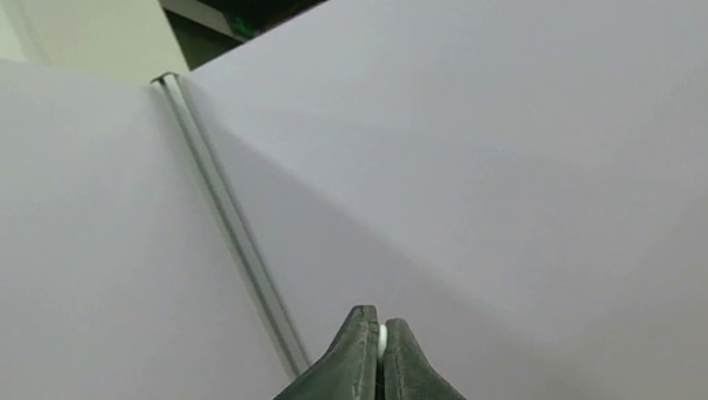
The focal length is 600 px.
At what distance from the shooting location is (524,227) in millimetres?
745

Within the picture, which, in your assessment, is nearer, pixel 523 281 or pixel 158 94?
pixel 523 281

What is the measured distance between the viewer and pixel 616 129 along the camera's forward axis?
71.2 cm

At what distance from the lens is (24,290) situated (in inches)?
18.58

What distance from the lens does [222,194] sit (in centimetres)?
81.9

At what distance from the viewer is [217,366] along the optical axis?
0.667m

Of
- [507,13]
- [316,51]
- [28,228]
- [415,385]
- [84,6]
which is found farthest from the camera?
[84,6]

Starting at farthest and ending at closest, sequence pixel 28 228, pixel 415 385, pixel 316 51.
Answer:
1. pixel 316 51
2. pixel 28 228
3. pixel 415 385

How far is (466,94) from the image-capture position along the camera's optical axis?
74.9cm

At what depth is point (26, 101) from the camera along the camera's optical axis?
0.567 metres

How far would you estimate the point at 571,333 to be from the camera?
741 mm

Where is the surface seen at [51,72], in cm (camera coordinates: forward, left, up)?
(61.9, 30.2, 12.6)

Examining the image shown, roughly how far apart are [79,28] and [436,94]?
2.874ft

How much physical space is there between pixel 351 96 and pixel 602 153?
32.2 cm

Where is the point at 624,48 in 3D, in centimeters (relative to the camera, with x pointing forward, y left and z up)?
(70.3, -32.2, 17.9)

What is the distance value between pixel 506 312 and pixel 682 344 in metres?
0.222

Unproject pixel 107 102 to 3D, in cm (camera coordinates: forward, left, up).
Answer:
(69.5, 27.7, 10.9)

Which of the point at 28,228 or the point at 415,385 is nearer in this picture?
the point at 415,385

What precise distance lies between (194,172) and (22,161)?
0.965 ft

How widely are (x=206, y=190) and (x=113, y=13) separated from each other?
2.739 feet

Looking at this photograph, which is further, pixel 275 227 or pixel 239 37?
pixel 239 37

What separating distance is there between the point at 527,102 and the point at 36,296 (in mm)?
566

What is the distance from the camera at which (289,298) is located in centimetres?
82.3
